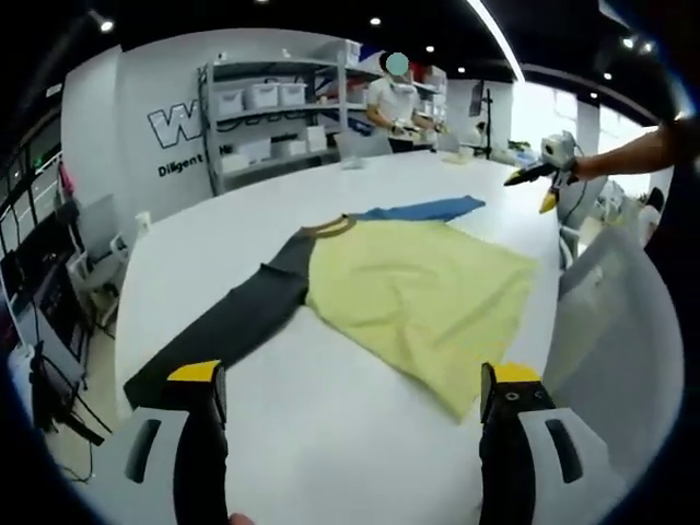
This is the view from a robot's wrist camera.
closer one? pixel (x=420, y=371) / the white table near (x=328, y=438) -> white table near (x=328, y=438)
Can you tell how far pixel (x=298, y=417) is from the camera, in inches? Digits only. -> 7.0
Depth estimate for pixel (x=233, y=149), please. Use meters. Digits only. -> 2.088
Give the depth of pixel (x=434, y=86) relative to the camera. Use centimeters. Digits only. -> 348.9
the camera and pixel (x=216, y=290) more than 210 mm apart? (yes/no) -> yes
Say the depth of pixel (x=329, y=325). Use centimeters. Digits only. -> 27.8
